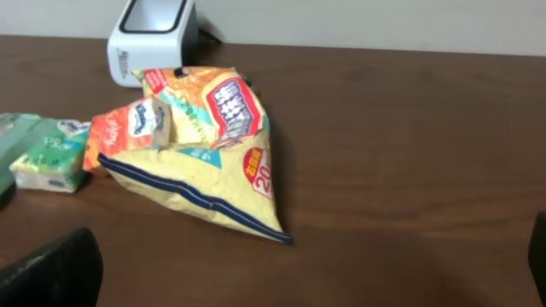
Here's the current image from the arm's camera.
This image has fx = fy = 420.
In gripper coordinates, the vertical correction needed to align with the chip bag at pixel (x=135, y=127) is 9 cm down.
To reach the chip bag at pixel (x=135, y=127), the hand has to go left.
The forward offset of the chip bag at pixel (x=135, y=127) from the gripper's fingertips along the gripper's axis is 24 cm.
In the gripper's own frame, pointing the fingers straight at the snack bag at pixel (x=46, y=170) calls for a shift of 21 cm to the left and 12 cm down.
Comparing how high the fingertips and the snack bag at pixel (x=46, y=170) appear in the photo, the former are lower.
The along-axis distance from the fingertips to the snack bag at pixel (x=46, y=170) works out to 21 cm.
